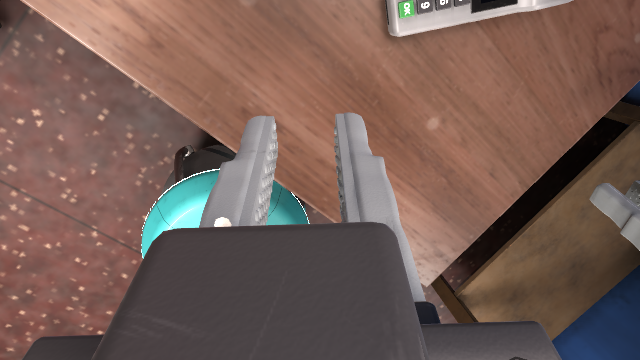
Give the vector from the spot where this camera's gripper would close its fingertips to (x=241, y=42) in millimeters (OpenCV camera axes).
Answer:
(-65, -105, 195)

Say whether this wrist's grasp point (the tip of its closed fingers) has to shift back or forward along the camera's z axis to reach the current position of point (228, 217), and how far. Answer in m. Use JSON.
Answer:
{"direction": "back", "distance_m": 0.063}

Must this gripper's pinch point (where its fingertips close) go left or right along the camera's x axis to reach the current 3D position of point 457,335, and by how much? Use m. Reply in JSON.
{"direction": "right", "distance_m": 0.027}

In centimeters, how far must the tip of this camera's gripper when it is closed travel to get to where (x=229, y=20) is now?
23.3

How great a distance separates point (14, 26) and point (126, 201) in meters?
0.50

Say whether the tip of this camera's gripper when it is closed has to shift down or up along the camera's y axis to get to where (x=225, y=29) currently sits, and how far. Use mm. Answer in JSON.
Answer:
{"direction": "up", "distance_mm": 114}

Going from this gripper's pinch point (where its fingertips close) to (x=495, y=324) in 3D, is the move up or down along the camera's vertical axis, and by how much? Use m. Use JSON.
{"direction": "down", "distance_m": 0.042}

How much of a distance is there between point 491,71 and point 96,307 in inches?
52.65

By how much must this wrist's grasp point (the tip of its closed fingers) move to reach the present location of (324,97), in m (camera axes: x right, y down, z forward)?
(0.010, -0.063, 0.232)

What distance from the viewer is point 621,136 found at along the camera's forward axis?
1.17 meters

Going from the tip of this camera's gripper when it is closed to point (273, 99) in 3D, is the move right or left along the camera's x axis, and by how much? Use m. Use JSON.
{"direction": "left", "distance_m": 0.039}

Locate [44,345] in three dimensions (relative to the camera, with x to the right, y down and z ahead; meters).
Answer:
(-0.043, 0.026, 0.062)

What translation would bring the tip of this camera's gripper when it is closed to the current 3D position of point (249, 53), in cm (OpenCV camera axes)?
(-5.9, -9.6, 20.0)

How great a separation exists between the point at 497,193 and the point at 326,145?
0.758 ft

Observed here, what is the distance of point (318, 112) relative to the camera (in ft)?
1.33

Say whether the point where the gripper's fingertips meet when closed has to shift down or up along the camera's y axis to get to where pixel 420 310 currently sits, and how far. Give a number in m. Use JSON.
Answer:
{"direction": "down", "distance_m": 0.045}

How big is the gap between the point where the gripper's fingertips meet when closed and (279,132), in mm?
241

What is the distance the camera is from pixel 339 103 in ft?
1.33

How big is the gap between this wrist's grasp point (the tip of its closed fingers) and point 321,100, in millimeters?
240

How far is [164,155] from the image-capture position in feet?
3.68
